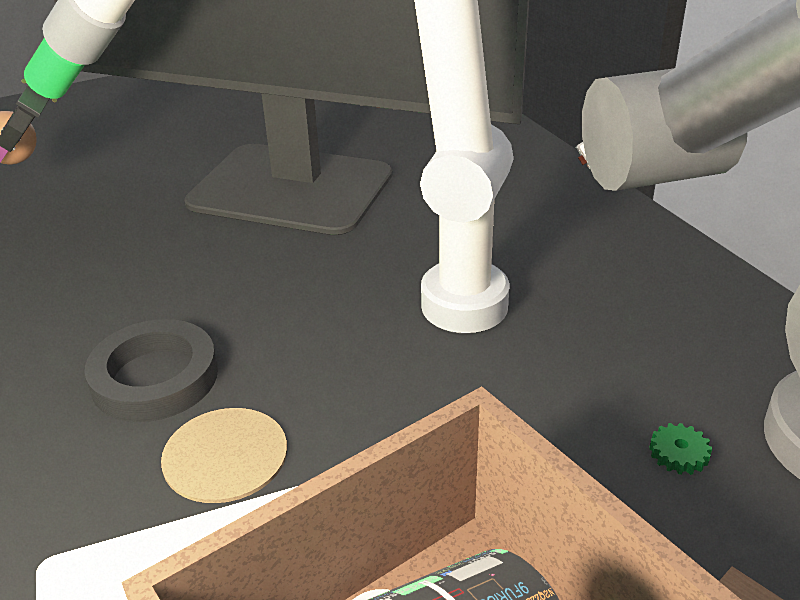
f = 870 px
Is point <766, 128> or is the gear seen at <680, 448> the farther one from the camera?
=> Point <766, 128>.
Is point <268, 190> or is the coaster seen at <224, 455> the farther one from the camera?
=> Point <268, 190>.
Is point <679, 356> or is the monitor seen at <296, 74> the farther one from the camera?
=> The monitor seen at <296, 74>.
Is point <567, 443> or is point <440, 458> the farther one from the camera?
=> Point <567, 443>.
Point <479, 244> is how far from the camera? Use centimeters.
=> Around 79.8cm.
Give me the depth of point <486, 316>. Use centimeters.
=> Around 82.7cm.
